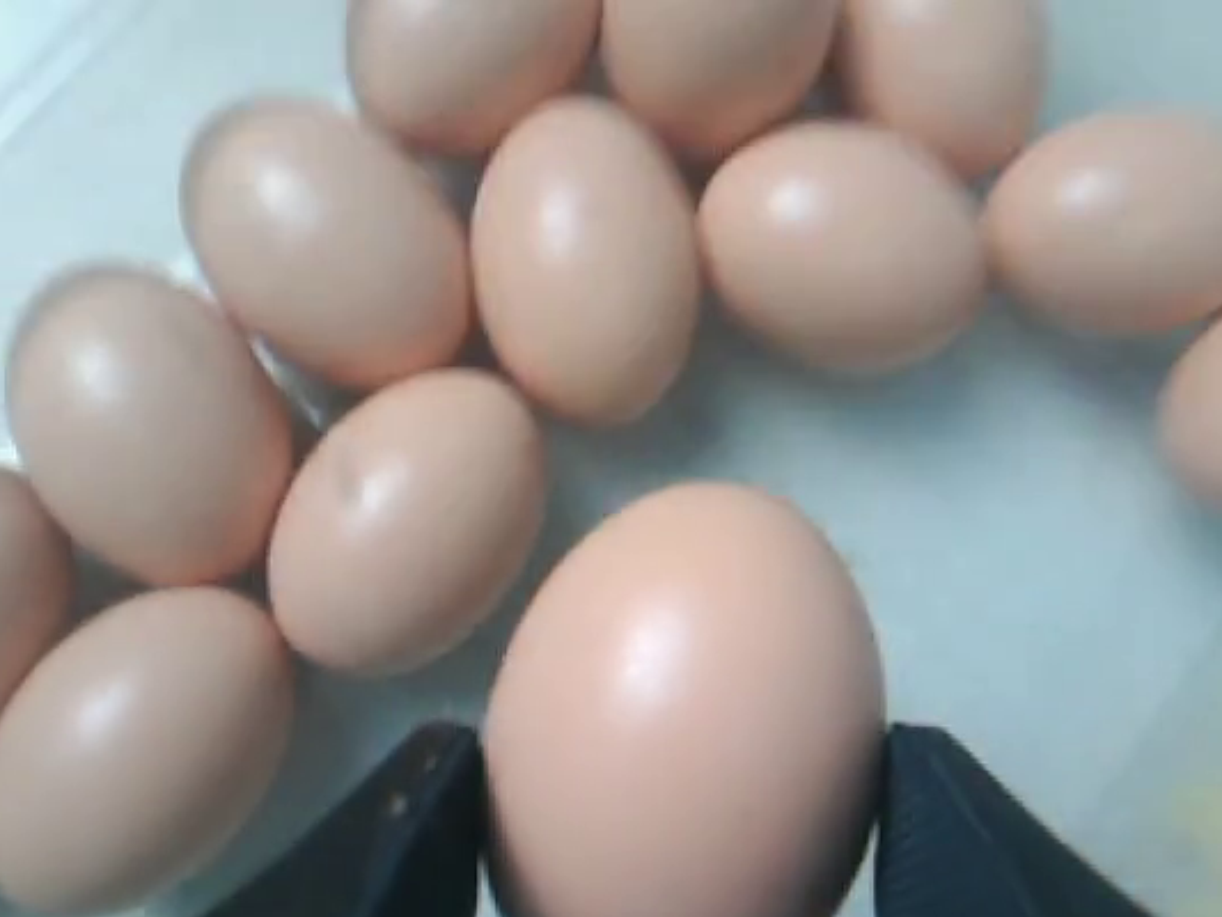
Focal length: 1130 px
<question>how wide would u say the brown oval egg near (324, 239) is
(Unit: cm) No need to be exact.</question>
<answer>~4cm.</answer>
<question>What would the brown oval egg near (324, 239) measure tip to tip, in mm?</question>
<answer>~59mm.</answer>
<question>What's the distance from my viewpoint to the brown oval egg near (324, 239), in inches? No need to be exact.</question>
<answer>~8in.</answer>
